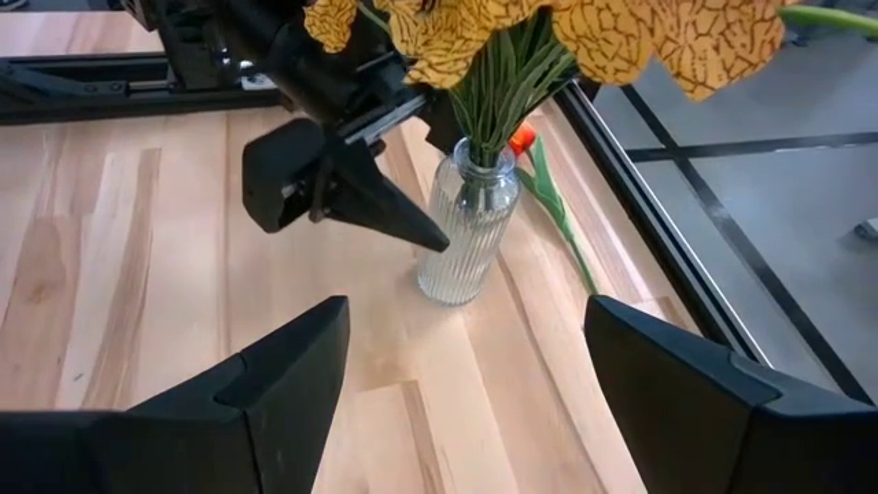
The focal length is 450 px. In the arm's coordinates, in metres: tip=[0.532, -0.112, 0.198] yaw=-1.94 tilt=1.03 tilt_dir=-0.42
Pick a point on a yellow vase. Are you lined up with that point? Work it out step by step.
Yellow vase: pixel (467, 235)
Spot straight below the gripper: (421, 480)
Offset right in the image ≈ 0.019 m
Offset up in the image ≈ 0.120 m
Image right, in the arm's axes = (cos(yaw), sin(yaw)) = (cos(-1.94), sin(-1.94)) = (-0.361, -0.933)
Image up, in the arm's axes = (-sin(yaw), cos(yaw)) = (0.933, -0.361)
Move = offset right * image right + offset up * image up = 0.019 * (-0.361, -0.933) + 0.120 * (0.933, -0.361) = (0.105, -0.061) m
Goal = tip + move = (0.532, -0.112) + (0.105, -0.061) = (0.637, -0.173) m
Length of the move = sqrt(0.105^2 + (-0.061)^2) = 0.121 m
Lined up (within 0.02 m)? 0.121 >= 0.02, so no
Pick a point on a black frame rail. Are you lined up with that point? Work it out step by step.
Black frame rail: pixel (645, 218)
Spot straight below the gripper: (421, 480)
Offset right in the image ≈ 0.192 m
Offset up in the image ≈ 0.210 m
Image right, in the arm's axes = (cos(yaw), sin(yaw)) = (cos(-1.94), sin(-1.94)) = (-0.361, -0.933)
Image up, in the arm's axes = (-sin(yaw), cos(yaw)) = (0.933, -0.361)
Move = offset right * image right + offset up * image up = 0.192 * (-0.361, -0.933) + 0.210 * (0.933, -0.361) = (0.127, -0.255) m
Goal = tip + move = (0.532, -0.112) + (0.127, -0.255) = (0.659, -0.367) m
Length of the move = sqrt(0.127^2 + (-0.255)^2) = 0.285 m
Lined up (within 0.02 m)? 0.285 >= 0.02, so no
